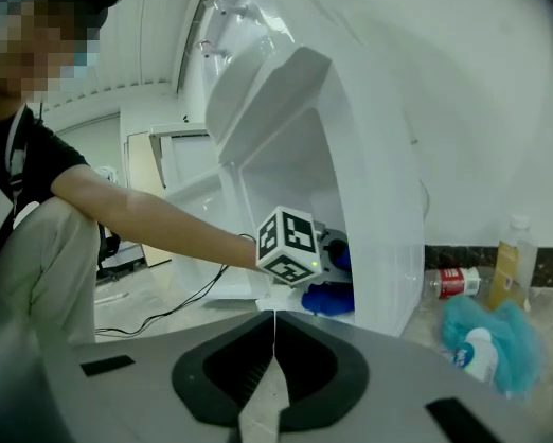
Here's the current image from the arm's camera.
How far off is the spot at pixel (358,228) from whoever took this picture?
5.9 inches
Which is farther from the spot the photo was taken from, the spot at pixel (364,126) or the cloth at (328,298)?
The cloth at (328,298)
